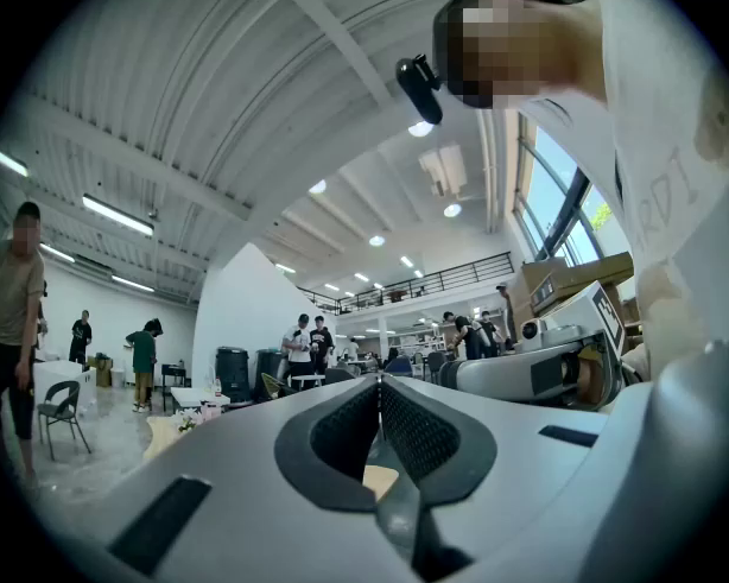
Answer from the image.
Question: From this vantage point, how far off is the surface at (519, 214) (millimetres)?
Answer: 4276 millimetres

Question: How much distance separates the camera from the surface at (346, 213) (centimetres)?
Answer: 664.1 centimetres

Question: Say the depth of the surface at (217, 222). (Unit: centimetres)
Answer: 210.9 centimetres

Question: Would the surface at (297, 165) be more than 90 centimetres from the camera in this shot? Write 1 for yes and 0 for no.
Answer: 1

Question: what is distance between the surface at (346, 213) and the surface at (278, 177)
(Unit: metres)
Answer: 5.378 metres

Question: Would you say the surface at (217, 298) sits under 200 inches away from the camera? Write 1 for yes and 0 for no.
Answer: 1

